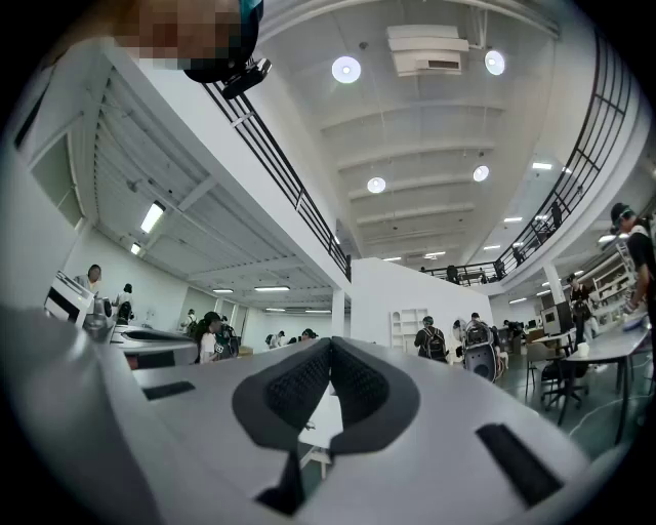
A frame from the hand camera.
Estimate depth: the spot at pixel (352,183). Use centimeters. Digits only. 562.1
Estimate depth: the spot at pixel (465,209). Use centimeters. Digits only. 559.9
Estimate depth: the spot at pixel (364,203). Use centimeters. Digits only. 645.0
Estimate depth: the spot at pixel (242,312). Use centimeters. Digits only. 730.0
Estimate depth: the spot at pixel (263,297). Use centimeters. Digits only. 608.9
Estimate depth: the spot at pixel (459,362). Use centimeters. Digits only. 255.6
